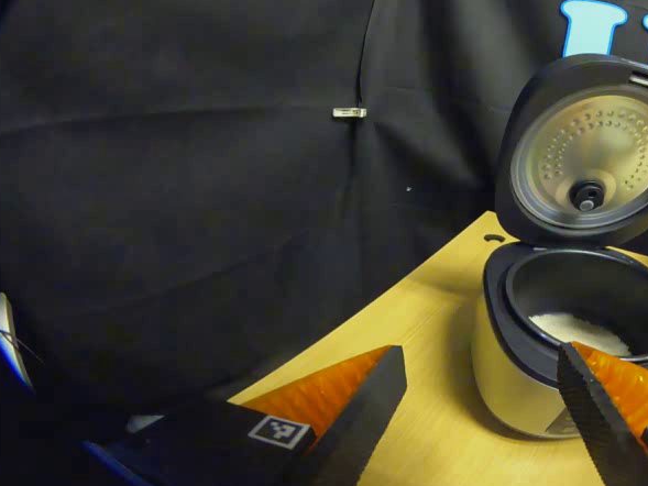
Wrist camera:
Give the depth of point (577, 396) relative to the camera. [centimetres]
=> 9.4 cm
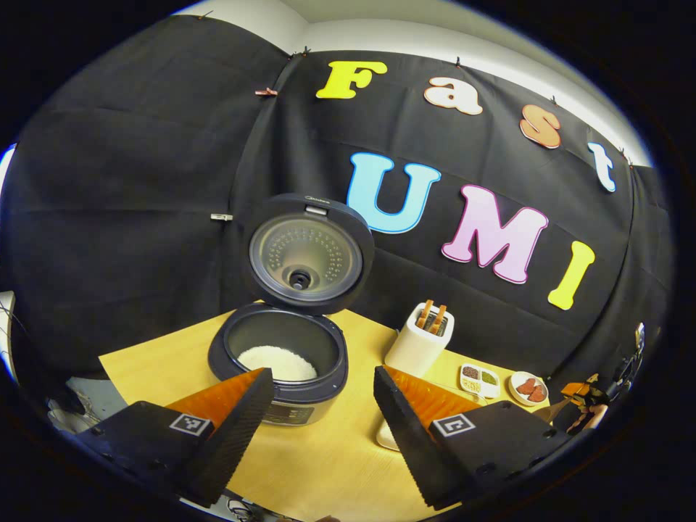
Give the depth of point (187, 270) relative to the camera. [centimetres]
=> 82.4 cm
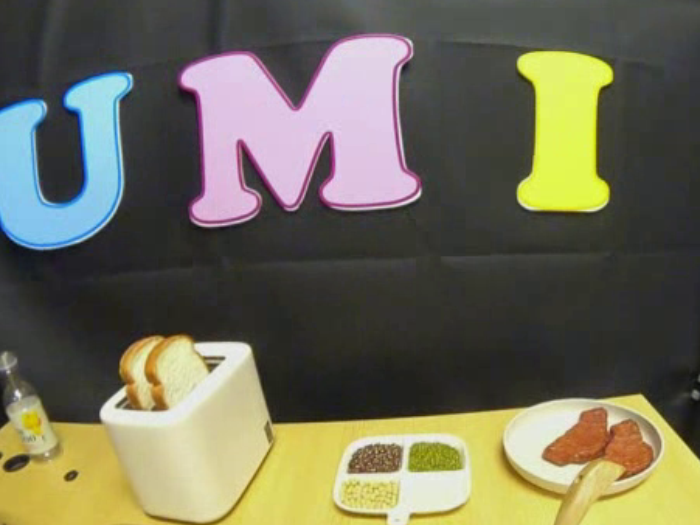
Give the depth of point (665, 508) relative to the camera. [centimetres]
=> 38.4 cm
